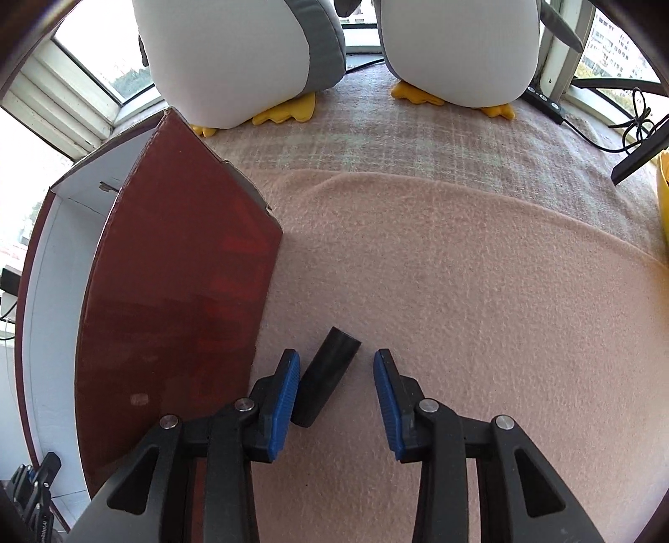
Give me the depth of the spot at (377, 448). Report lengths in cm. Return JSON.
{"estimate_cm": 11.7}
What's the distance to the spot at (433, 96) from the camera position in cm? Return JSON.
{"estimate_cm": 15.0}
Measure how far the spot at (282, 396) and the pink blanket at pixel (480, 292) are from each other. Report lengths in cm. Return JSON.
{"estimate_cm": 11.1}
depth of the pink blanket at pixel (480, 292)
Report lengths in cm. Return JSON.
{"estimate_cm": 12.4}
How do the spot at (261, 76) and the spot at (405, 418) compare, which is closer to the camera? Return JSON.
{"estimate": "spot at (405, 418)"}
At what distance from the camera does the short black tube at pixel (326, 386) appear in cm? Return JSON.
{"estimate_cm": 11.7}
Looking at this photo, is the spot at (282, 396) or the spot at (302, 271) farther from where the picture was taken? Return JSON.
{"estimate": "spot at (302, 271)"}
